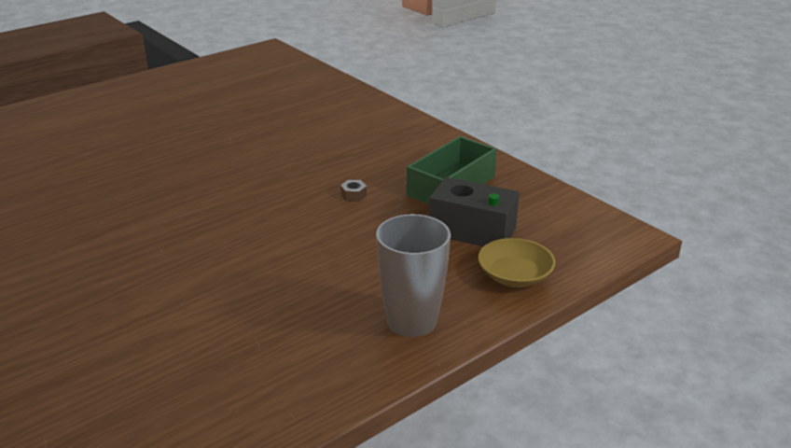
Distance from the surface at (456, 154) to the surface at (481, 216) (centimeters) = 22
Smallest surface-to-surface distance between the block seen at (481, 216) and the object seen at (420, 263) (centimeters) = 14
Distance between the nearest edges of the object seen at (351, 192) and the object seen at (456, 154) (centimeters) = 6
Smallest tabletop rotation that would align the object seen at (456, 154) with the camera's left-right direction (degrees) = 51
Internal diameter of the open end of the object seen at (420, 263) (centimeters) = 7
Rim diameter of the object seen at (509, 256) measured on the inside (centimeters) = 9
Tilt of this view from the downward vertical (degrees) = 58
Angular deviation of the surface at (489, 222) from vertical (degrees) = 0
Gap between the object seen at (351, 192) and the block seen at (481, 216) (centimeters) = 12
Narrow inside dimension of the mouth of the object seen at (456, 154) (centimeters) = 6
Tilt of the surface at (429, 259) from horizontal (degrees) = 89
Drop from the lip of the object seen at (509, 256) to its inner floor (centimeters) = 2
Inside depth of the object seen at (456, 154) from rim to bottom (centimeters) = 4
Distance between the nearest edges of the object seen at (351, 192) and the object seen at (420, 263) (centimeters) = 25
